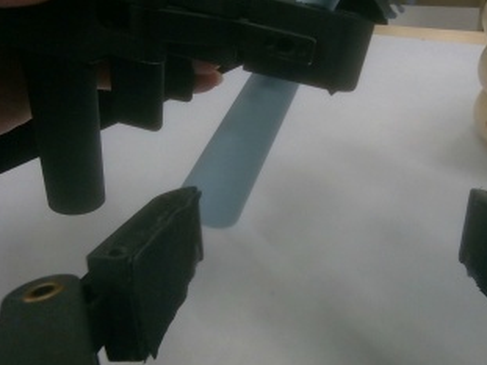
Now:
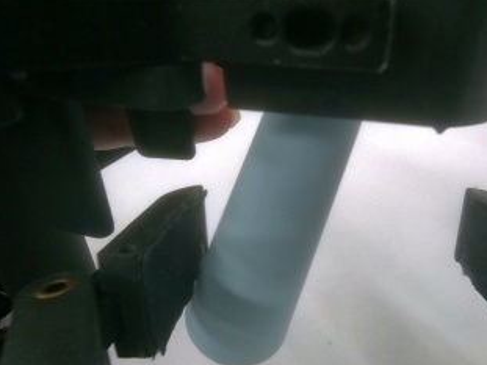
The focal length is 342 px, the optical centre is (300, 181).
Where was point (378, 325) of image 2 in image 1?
[313, 283]
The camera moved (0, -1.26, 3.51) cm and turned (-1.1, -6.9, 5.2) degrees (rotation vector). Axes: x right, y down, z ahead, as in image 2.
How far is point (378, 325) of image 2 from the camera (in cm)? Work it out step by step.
Same point in image 1: (313, 283)
Lens distortion: small
With the camera's turn undone = (313, 283) rotated by (1.1, 6.9, -5.2) degrees = (363, 274)
Parallax in y = 274 − 325 = -51 px
Pixels from centre = 274 − 181 = 93 px
Depth = (focal length × move down − pixels from centre × move ahead) ÷ parallax = (342 × (-1.26) − 93 × 3.51) ÷ (-51) = (-430.92 − 326.43) ÷ (-51) = -757.35 ÷ (-51) = 14.8 cm
